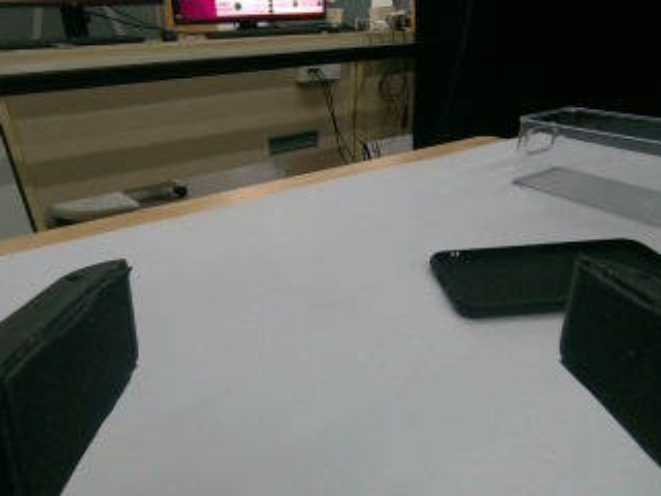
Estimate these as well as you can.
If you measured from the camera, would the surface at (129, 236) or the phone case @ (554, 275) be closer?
phone case @ (554, 275)
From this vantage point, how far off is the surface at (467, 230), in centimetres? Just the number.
41.4
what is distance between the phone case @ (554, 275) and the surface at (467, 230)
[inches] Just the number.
3.7
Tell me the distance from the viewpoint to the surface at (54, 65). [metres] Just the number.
1.158
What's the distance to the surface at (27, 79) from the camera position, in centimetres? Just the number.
89.7
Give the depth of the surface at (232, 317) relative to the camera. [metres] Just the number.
0.296
